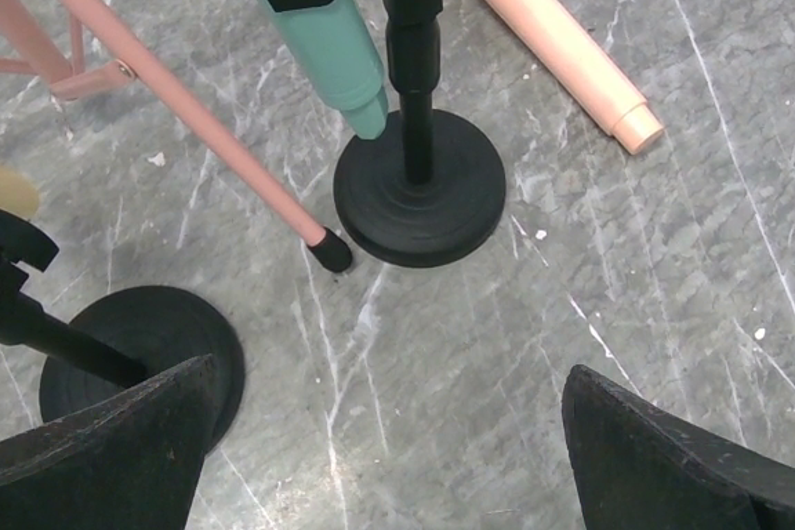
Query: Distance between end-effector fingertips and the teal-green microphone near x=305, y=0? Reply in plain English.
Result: Close to 13.6 centimeters.
